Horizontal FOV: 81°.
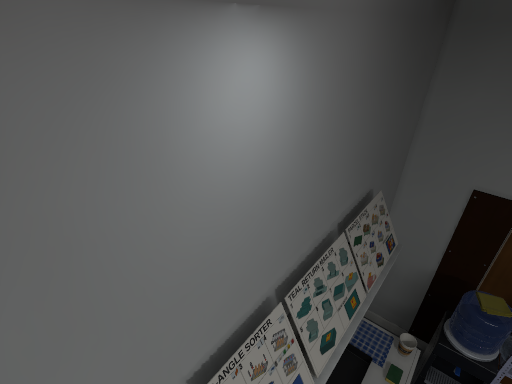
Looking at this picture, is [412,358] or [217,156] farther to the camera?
[412,358]

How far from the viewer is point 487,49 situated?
5.309 ft

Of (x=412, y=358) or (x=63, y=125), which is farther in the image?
(x=412, y=358)

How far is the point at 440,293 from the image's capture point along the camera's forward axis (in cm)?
230.2

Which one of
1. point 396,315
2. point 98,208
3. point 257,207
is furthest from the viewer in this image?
point 396,315

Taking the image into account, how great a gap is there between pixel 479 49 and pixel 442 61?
17.6cm

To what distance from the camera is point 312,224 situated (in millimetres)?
1040

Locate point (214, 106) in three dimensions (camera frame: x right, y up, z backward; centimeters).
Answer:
(-6.7, 13.8, -48.6)

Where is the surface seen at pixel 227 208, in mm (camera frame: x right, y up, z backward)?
(-58, -34, -611)

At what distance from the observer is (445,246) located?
85.02 inches

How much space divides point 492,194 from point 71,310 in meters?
2.248

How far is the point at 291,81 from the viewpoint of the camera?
638 millimetres

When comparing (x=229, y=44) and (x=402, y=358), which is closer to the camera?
(x=229, y=44)

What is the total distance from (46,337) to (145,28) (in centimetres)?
40.9

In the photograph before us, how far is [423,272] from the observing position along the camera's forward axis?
7.684ft

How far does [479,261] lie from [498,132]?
0.879 meters

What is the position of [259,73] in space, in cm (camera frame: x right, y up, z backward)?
(0.6, 21.5, -54.7)

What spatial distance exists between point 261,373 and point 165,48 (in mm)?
797

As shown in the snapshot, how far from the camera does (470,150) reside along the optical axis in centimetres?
184.2

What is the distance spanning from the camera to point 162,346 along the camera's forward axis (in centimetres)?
59.5

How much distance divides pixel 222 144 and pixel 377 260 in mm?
1098

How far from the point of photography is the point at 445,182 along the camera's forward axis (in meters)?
1.998

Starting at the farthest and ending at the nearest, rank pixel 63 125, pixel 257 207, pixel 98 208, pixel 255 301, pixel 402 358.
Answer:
pixel 402 358, pixel 255 301, pixel 257 207, pixel 98 208, pixel 63 125
